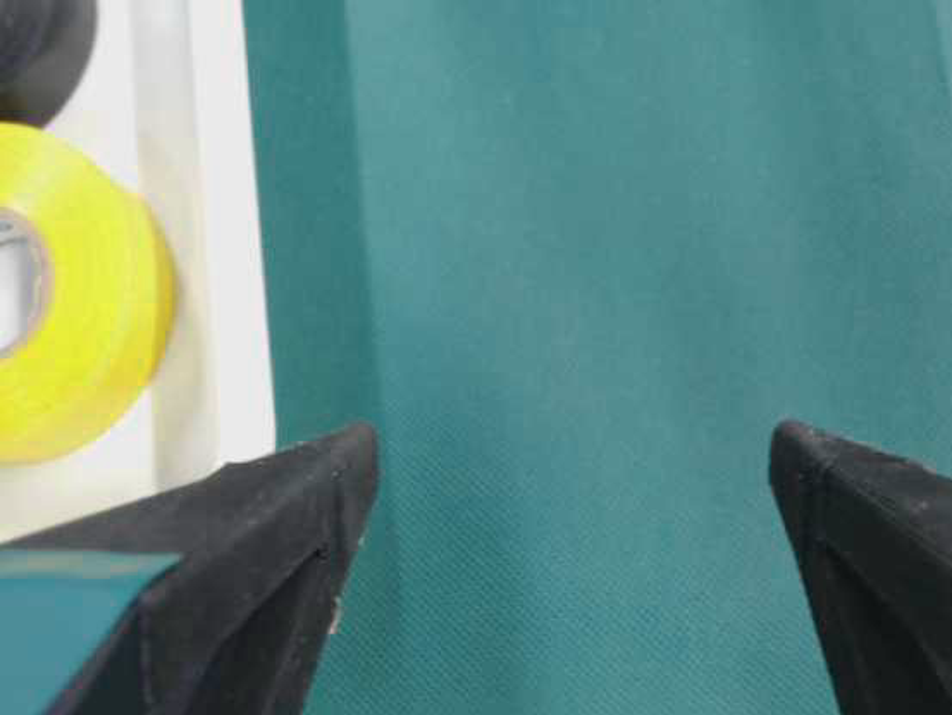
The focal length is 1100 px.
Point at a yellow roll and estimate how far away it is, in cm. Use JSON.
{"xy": [85, 295], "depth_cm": 23.6}
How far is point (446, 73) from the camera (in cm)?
26.1
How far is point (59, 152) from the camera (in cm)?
24.1
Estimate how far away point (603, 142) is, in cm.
25.4
